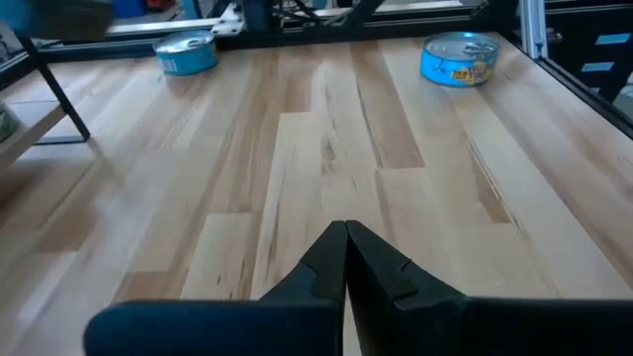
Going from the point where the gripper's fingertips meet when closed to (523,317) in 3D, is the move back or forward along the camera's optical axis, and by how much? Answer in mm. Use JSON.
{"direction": "back", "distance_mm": 74}

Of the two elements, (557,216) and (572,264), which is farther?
(557,216)

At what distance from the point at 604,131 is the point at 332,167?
0.826ft

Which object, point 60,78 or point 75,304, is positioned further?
point 60,78

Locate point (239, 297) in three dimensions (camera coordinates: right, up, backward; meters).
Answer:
(-0.048, -0.070, -0.193)

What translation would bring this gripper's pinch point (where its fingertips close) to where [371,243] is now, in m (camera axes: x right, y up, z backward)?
(0.004, 0.002, 0.024)

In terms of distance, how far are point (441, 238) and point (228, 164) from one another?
188 mm

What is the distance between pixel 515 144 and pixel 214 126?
294mm

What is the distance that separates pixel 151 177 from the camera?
28.4cm

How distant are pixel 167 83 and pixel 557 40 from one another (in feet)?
1.924

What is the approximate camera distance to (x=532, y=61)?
40.4cm

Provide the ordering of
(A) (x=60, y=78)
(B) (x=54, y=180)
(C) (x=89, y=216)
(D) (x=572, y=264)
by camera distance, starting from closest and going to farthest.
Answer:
(D) (x=572, y=264)
(C) (x=89, y=216)
(B) (x=54, y=180)
(A) (x=60, y=78)

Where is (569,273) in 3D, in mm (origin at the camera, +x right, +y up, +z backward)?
(150, -55, -190)

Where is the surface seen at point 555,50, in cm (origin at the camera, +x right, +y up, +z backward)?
(37.6, 20.6, -50.3)

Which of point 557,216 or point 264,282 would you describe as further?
point 557,216

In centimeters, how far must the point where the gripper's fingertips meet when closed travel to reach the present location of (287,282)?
4.8

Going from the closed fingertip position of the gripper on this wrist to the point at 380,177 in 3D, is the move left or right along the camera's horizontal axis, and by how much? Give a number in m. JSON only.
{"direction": "right", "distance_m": 0.041}

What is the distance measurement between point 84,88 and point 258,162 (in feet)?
1.077

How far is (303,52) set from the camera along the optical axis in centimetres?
47.7

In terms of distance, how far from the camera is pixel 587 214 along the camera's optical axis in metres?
0.221

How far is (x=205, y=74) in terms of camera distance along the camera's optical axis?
1.452ft

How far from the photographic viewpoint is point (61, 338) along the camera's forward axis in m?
0.182

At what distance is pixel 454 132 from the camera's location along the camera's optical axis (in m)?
0.304

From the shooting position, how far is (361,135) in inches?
12.21

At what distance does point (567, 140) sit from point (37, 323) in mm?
419

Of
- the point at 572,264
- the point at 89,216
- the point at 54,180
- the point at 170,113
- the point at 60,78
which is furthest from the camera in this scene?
the point at 60,78

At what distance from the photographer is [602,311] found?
3.5cm
